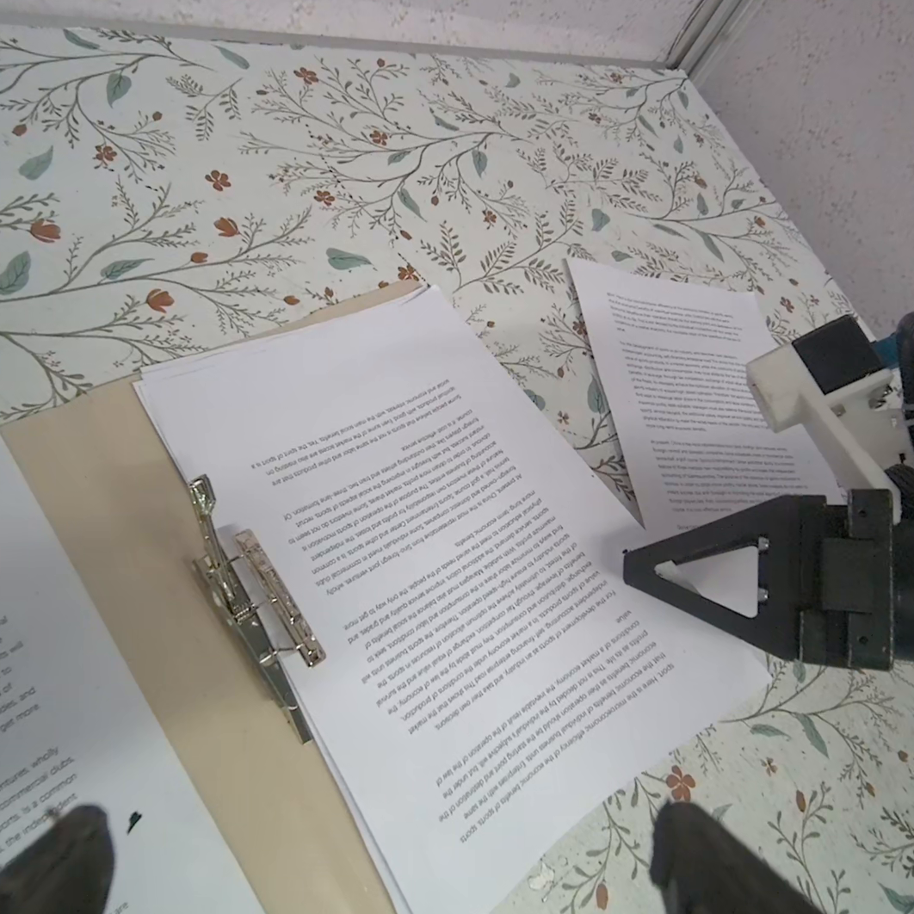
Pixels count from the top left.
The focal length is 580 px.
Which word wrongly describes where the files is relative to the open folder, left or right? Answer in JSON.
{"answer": "left"}
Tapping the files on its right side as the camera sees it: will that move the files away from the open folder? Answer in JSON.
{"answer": "no"}
